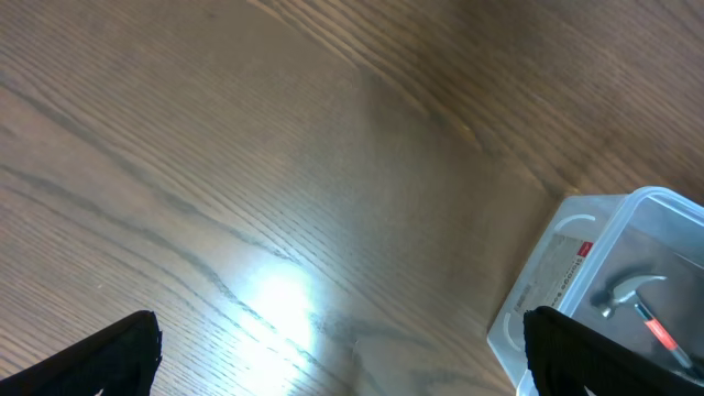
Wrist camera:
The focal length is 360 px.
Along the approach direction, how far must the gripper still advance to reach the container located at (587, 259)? About 13.1 cm
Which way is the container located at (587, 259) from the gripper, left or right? Right
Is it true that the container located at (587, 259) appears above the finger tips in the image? Yes
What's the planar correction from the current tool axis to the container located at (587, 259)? 16.1 cm to the right and 7.2 cm down
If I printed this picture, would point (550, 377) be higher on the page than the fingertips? No
